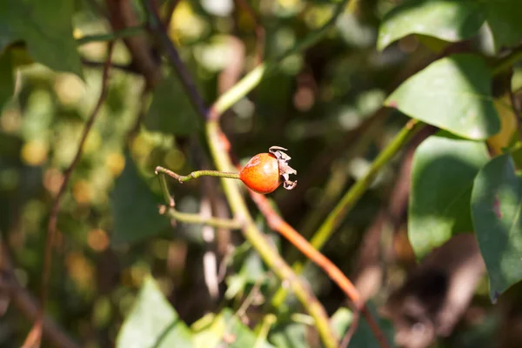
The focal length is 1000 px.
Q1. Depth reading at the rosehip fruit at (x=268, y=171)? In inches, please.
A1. around 9 in

